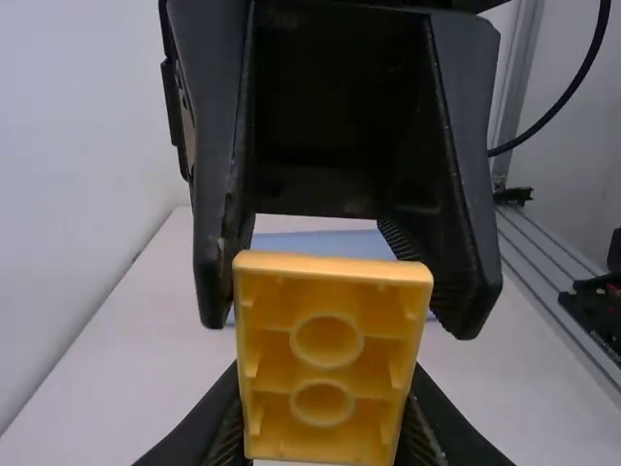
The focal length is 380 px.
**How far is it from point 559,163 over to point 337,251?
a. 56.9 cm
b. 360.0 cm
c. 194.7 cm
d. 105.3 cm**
a. 56.9 cm

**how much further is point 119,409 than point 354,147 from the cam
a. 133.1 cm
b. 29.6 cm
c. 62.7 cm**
b. 29.6 cm

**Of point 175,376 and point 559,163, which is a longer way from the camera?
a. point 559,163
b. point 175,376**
a. point 559,163

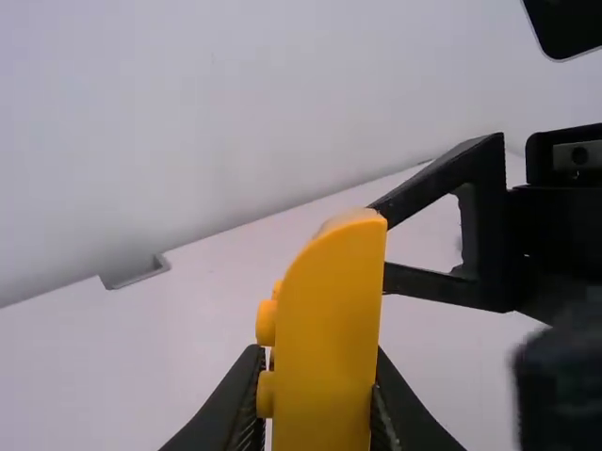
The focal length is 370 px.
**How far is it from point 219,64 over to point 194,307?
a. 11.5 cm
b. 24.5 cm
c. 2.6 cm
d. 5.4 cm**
b. 24.5 cm

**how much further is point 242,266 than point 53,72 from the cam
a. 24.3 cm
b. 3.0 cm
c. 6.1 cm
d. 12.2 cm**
d. 12.2 cm

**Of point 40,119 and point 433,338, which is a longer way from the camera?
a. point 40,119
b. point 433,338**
b. point 433,338

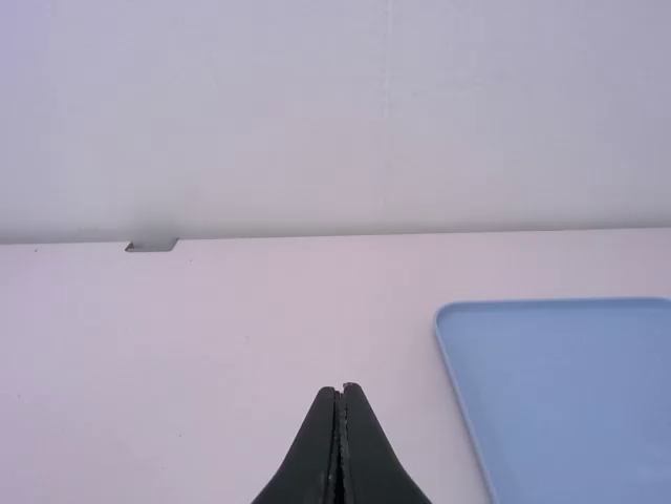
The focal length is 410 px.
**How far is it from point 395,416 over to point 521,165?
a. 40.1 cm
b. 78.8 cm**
a. 40.1 cm

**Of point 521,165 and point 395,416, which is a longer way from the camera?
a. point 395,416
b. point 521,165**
b. point 521,165

